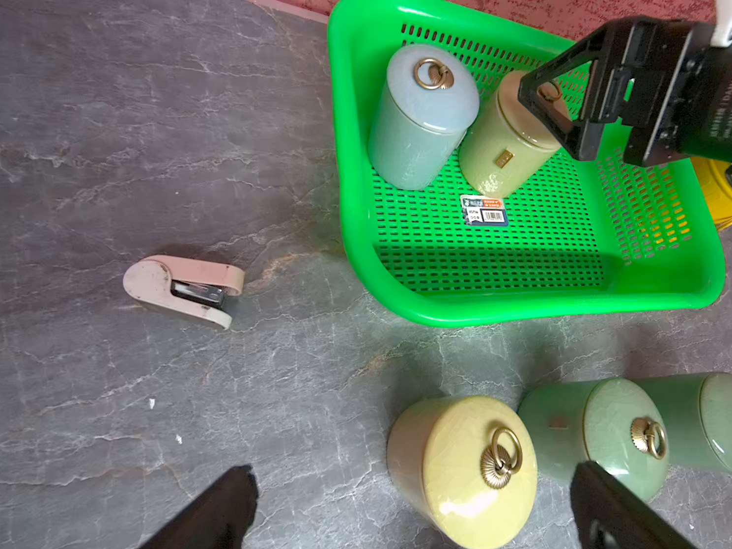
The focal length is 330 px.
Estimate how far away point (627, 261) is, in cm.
39.5
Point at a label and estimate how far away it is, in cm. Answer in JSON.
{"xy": [484, 211], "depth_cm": 36.3}
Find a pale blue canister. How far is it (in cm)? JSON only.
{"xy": [428, 105], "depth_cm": 25.4}
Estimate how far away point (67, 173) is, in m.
0.242
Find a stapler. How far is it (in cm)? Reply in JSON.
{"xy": [176, 285], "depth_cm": 22.8}
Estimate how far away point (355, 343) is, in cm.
28.0
